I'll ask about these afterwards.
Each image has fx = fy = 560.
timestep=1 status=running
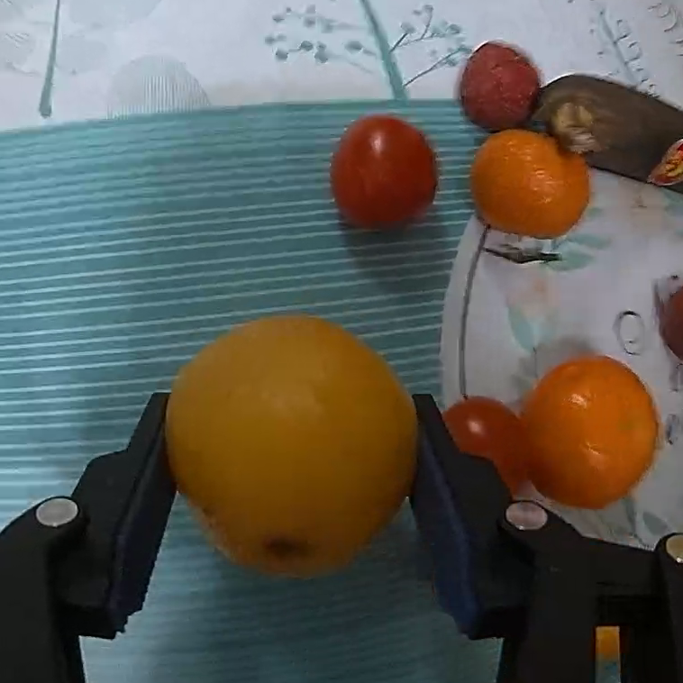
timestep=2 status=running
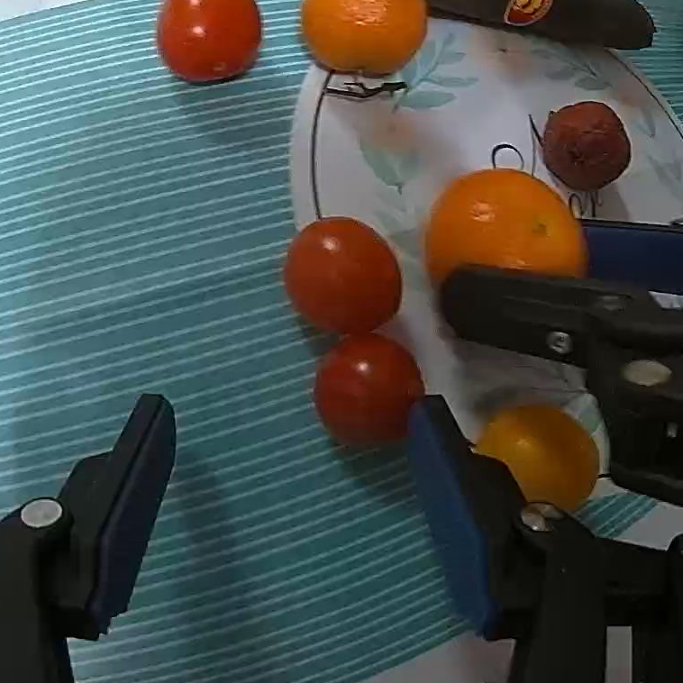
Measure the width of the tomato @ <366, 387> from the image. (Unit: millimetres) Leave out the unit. 26
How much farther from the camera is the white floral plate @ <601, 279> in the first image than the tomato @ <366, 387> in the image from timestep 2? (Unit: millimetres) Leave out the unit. 56
